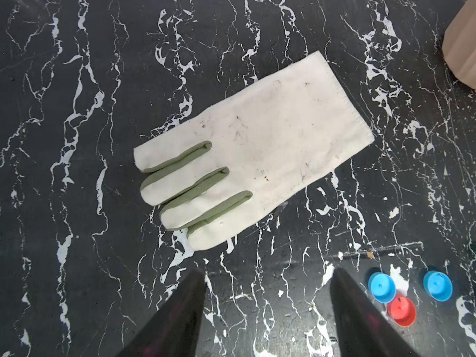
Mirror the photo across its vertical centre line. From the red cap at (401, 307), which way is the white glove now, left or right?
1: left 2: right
2
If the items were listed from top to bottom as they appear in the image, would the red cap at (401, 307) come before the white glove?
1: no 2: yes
1
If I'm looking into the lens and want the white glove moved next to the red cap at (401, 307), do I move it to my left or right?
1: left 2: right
1
